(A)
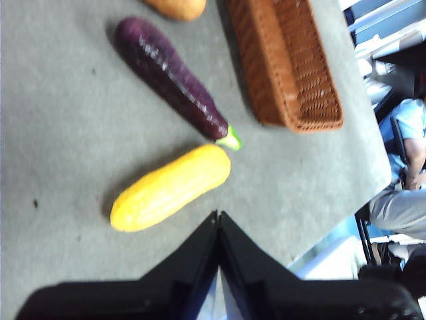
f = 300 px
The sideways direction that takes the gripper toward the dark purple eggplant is left.
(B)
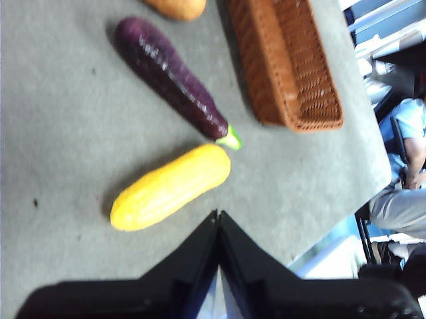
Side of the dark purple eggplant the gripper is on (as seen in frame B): right
